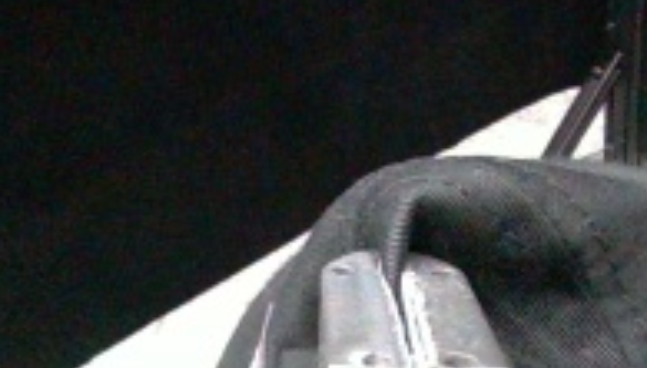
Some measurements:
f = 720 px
The distance between the lens and the spot at (207, 111) is 1.12m.
From where the picture was taken, the spot at (409, 114) is about 1.33m away.
Measured from the camera, the spot at (154, 240) is 1.17m away.
The estimated depth of the spot at (277, 137) from the camera is 1.21m.
The image puts the spot at (409, 71) at a depth of 1.29m.
The camera sees the spot at (376, 137) at a depth of 1.32m.
In camera coordinates, the spot at (296, 184) has a depth of 1.27m.
